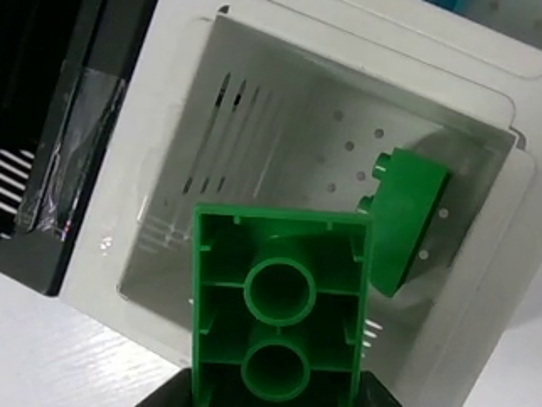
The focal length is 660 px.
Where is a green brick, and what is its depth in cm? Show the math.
Location: (307, 264)
Edge pixels: (193, 321), (363, 332)
Apparent size = sqrt((363 - 193)^2 + (332 - 321)^2) = 170 px
Actual size: about 3.4 cm
Depth = focal length * actual size / apparent size = 660 * 3.4 / 170 = 13.2 cm
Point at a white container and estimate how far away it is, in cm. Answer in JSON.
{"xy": [273, 15], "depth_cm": 14.8}
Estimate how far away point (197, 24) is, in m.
0.153
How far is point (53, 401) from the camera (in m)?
0.337
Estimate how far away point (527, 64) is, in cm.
13.6
